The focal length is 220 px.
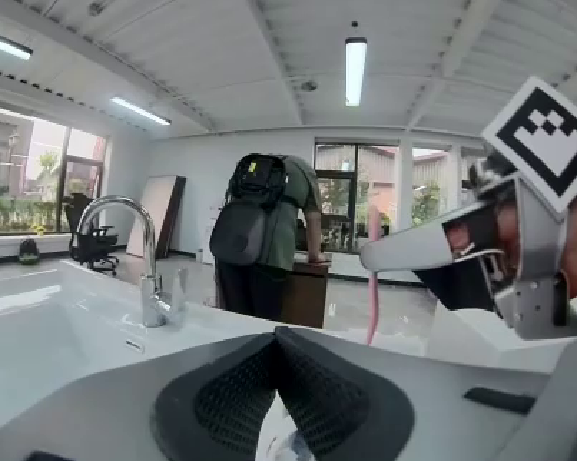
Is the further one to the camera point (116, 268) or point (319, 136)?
point (319, 136)

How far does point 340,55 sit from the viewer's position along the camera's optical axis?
1.828 meters

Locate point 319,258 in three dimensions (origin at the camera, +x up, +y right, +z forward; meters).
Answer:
(-0.174, 0.196, 1.335)

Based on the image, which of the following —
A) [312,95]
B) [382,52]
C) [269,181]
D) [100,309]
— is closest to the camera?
[100,309]

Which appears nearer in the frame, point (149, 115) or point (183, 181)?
point (149, 115)

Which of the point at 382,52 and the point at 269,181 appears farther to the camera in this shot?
the point at 382,52

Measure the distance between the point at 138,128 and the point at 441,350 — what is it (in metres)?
5.431

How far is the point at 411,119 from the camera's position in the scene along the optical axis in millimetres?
2831

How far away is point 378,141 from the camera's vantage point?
3388 mm

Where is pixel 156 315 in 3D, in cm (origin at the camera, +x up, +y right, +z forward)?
(-16.4, -24.7, 35.2)

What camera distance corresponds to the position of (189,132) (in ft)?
12.037

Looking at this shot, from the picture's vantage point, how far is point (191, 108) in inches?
117.21

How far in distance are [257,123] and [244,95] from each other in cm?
75.0

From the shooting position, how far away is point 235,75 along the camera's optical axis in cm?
221.9

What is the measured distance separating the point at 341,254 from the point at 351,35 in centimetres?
289.9

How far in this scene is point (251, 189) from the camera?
3.151 ft

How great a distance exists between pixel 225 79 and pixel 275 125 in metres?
1.228

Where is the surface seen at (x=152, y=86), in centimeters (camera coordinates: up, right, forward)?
(190.6, -176.0, 220.7)

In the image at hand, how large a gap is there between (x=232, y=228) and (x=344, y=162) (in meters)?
3.134

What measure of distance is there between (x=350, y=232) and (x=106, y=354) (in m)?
3.582

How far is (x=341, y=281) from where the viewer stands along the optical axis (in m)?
3.329

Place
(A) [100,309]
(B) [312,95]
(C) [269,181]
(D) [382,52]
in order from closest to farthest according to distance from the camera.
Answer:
1. (A) [100,309]
2. (C) [269,181]
3. (D) [382,52]
4. (B) [312,95]

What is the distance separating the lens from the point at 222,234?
927 millimetres
